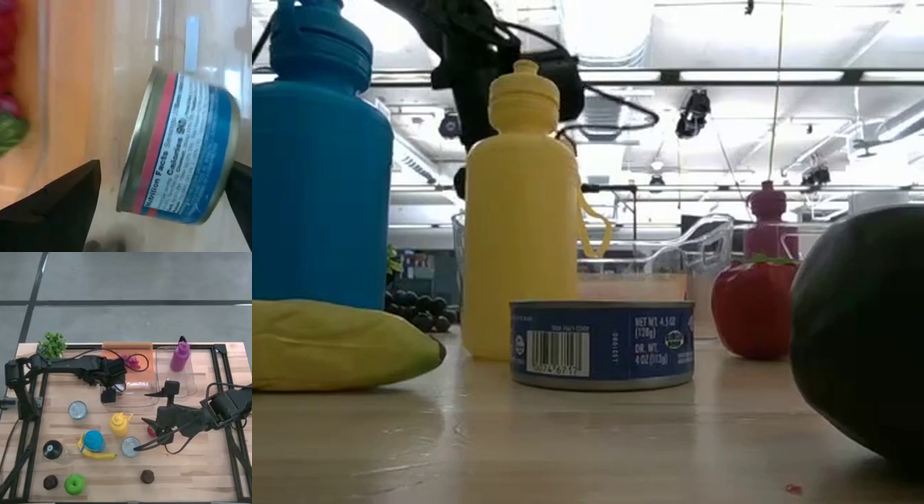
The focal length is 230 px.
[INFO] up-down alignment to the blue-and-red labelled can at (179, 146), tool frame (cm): up by 1.7
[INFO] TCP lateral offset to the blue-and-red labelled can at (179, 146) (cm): right by 0.5
